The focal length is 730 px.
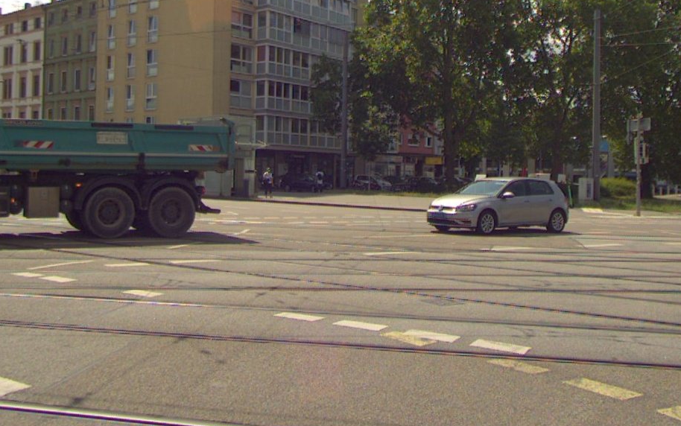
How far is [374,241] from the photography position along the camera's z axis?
14463 millimetres

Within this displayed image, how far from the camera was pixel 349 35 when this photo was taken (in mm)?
55781

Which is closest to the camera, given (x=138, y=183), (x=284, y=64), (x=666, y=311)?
(x=666, y=311)

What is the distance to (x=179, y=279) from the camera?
9114 mm

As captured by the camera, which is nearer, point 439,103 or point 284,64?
point 439,103

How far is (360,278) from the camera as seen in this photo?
9743 millimetres

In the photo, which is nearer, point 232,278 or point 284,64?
point 232,278

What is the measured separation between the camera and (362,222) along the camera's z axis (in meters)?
19.7

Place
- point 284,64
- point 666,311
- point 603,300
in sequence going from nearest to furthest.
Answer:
point 666,311 → point 603,300 → point 284,64

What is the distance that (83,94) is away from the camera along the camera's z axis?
6540cm

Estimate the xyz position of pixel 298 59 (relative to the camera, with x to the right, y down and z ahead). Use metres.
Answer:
(-3.63, -12.43, 61.32)

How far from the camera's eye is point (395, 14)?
176 feet

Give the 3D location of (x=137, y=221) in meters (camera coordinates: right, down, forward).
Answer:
(-4.34, 0.18, 15.42)

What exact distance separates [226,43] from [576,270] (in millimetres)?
49015

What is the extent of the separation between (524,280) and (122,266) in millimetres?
5375

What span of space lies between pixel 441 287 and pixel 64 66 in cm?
6593

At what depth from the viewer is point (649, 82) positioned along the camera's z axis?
196 feet

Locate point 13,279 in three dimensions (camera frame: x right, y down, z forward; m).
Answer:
(-4.09, 0.80, 8.99)

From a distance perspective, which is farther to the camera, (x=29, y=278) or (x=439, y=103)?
(x=439, y=103)

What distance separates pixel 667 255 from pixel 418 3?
41.2 metres

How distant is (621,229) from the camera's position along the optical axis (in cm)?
1919

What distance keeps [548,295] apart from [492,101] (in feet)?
150

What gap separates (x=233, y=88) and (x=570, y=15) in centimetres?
2699
